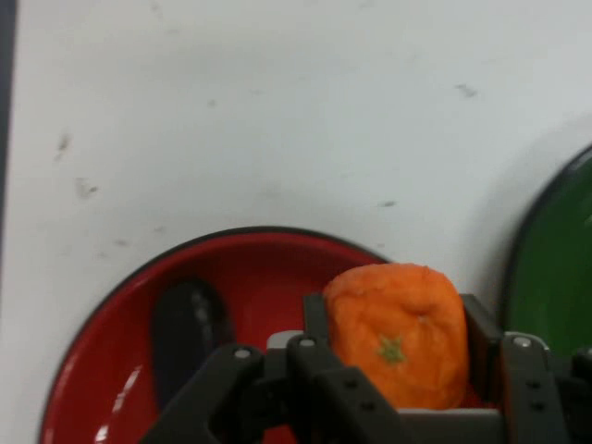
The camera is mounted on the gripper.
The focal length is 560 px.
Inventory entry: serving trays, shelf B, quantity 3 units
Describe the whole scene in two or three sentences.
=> A black gripper holds a round orange object with a small green mark over a red dish with a dark rim. A dark, elongated object lies in the red dish, and part of a green dish shows at the right. The surface beneath is whitish with scattered dark scuffs.
Compute the norm of the vector from the eggplant @ (x=189, y=328) to point (x=293, y=155). [cm]
=> about 12.0 centimetres
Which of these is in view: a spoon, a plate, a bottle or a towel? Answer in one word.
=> Plate
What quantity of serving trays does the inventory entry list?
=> The entry lists 3 units of serving trays.
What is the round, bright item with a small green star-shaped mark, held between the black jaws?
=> An orange fruit, possibly a toy
